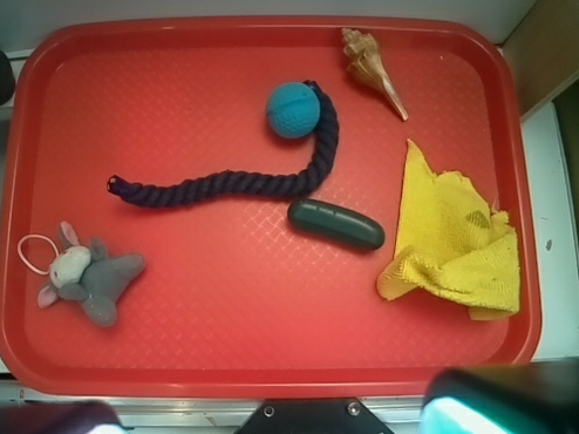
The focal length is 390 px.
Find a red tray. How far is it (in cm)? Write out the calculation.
Location: (264, 337)
Opposite edges: (2, 208), (529, 208)
Span in the image = 529 - 2 = 527 px
True span ≈ 40.0 cm
Depth = focal length * true span / span in the image = 390 * 40.0 / 527 = 29.6 cm
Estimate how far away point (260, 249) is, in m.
0.292
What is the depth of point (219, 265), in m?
0.291
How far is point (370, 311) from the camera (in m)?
0.288
